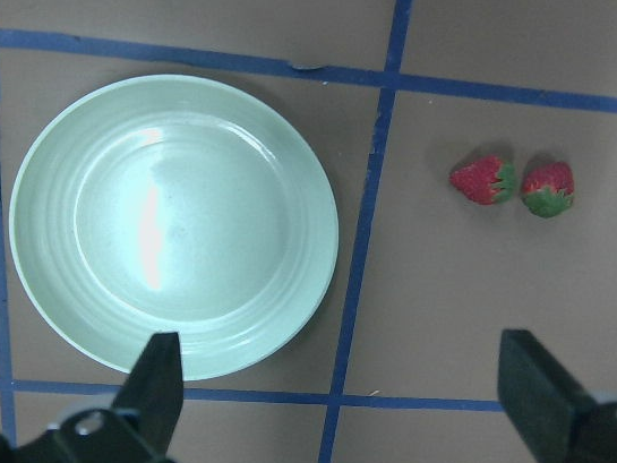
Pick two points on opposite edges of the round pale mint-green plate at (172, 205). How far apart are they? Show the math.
Physical span ≈ 19.6 cm
Opposite edges: (10, 203), (337, 248)
Span in the image = sqrt((337 - 10)^2 + (248 - 203)^2) = 330 px
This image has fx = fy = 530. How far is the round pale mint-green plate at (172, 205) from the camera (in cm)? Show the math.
Distance from the camera = focal length * physical span / span in the image = 530 * 19.6 / 330 = 31.5 cm
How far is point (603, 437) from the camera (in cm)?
9.3
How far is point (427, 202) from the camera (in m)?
0.356
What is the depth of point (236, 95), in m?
0.298
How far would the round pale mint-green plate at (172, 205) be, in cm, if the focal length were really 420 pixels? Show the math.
Distance from the camera = focal length * physical span / span in the image = 420 * 19.6 / 330 = 24.9 cm
